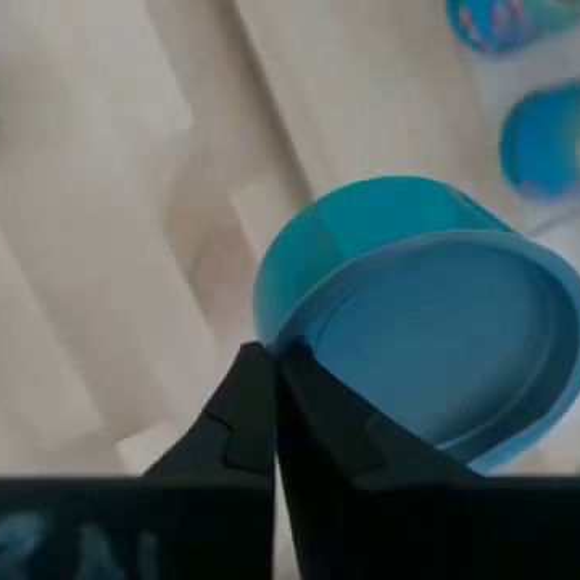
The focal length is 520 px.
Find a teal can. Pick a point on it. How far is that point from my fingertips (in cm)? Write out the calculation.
Where the fingertips would meet: pixel (263, 375), depth ≈ 10.9 cm
Teal can: pixel (437, 308), depth ≈ 11.6 cm
Ahead = object depth - fingertip depth = 11.6 - 10.9 = 0.7 cm
Right of the fingertips ≈ 3.9 cm
Down from the fingertips ≈ -1.4 cm
Total distance = √(ahead² + right² + down²) = √(0.7² + 3.9² + (-1.4)²) = 4.2 cm
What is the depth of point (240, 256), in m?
0.349
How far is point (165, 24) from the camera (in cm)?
32.2
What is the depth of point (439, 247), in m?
0.109
